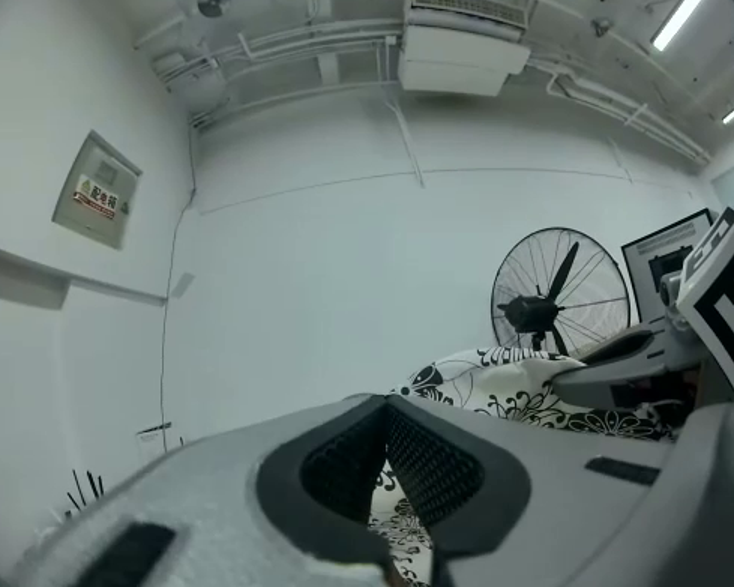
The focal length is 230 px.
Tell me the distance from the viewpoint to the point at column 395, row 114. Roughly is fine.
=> 62 inches
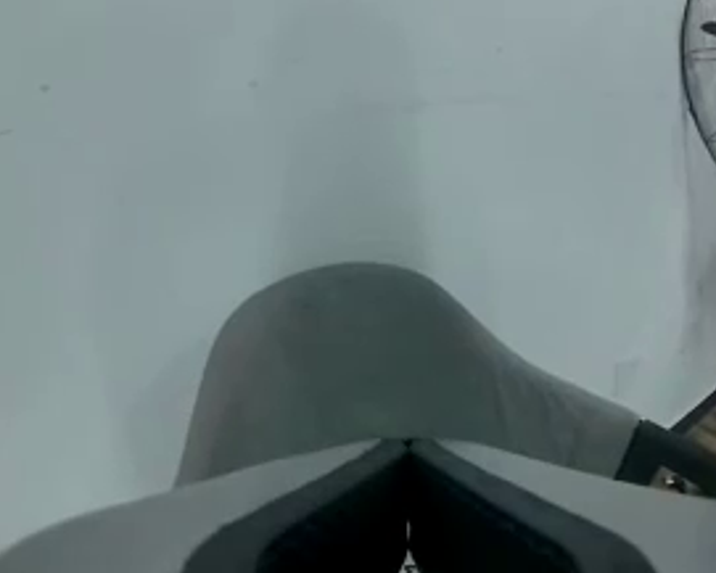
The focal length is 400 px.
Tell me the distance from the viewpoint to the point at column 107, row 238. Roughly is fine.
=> 17 inches
